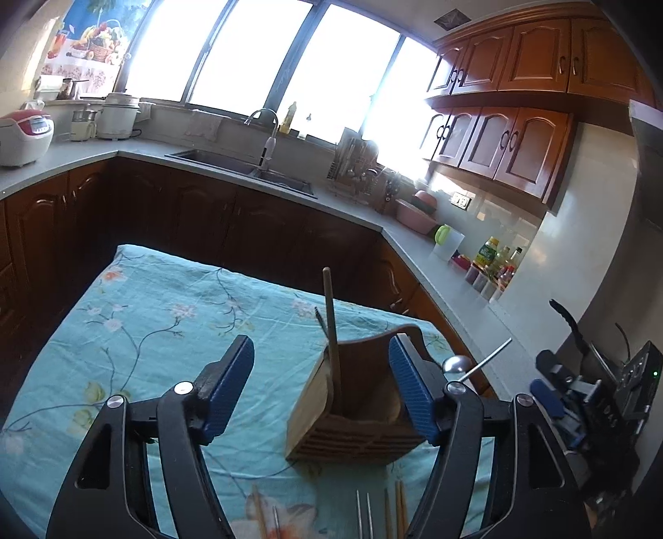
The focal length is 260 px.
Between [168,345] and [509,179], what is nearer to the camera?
[168,345]

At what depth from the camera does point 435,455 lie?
28.3 cm

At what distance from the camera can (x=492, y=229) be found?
113.5 cm

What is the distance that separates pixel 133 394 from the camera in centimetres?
21.3

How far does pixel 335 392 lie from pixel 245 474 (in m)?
0.148

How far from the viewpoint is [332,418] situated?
186 millimetres

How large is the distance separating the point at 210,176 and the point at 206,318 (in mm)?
869

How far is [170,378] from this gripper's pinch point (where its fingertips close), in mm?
246

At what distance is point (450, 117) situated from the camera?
48.15 inches

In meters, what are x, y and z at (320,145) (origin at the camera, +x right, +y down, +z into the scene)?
(0.006, -0.817, 1.510)

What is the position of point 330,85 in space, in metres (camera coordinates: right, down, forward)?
(0.079, -1.307, 1.448)

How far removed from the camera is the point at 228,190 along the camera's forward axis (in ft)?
3.484

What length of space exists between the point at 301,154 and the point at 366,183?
0.453 metres

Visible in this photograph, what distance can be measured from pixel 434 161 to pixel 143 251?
1.535 metres

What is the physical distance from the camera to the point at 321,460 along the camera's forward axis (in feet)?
0.769

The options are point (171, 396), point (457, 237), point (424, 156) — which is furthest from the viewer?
point (424, 156)

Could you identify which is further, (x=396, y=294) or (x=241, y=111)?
(x=241, y=111)

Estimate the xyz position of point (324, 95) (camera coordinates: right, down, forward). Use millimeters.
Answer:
(38, -1229, 1483)

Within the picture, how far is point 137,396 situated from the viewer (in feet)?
0.705

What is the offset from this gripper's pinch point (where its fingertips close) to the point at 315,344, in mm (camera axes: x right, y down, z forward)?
(-5, 89, 294)

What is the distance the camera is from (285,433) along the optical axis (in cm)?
26.4

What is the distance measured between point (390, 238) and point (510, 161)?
26.30 inches

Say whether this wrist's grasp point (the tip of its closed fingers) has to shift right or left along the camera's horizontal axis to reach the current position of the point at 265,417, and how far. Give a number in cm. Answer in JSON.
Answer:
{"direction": "left", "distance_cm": 6.5}

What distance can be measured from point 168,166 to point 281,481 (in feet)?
4.012

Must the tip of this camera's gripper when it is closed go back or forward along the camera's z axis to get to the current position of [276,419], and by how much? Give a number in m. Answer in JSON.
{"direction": "forward", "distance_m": 0.147}

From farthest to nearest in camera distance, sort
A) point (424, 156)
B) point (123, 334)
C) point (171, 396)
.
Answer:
point (424, 156), point (123, 334), point (171, 396)

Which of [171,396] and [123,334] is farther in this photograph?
[123,334]
